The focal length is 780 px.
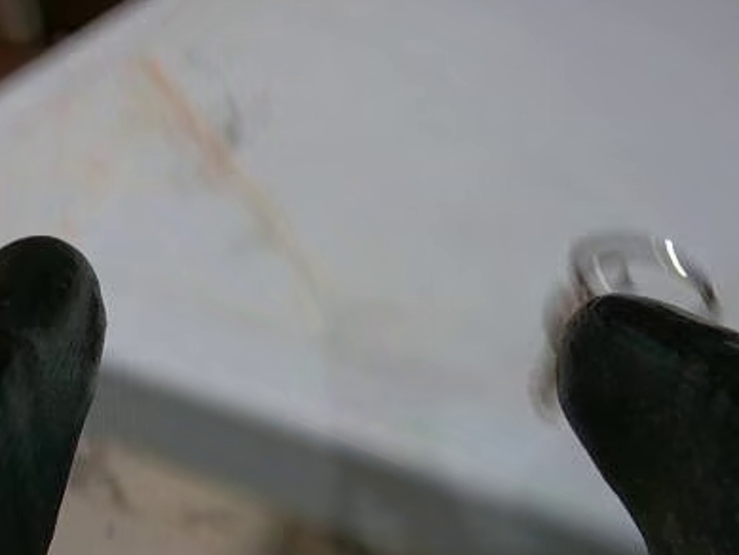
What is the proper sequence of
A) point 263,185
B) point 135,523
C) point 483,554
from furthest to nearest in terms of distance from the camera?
point 135,523 > point 263,185 > point 483,554

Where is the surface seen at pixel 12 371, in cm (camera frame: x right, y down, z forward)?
(-3.3, 0.9, 6.9)

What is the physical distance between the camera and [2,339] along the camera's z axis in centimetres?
7.2

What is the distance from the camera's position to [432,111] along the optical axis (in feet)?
1.123

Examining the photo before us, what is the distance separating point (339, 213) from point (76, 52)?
0.190m

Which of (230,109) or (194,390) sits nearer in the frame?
(194,390)

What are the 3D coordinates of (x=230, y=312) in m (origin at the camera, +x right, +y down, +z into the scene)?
(-0.043, 0.011, 0.238)

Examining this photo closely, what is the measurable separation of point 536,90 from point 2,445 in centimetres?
33.2

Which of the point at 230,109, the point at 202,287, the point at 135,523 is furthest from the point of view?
the point at 135,523

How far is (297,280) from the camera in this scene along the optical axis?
250mm

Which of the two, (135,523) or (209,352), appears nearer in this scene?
(209,352)

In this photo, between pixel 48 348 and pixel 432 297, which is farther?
pixel 432 297

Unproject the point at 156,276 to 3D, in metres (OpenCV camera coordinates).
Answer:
(-0.070, 0.000, 0.249)

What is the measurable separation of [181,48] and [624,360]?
341 mm

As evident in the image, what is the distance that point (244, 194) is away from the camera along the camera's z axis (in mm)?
286

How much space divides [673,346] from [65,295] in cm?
6.8

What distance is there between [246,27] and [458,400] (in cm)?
26.9

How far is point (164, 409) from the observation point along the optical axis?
0.730 ft

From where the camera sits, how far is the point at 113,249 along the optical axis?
258mm

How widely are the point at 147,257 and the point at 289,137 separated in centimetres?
9.2

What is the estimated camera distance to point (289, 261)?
0.258 meters

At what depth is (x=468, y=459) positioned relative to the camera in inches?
7.91

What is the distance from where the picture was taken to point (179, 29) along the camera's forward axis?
40.2cm
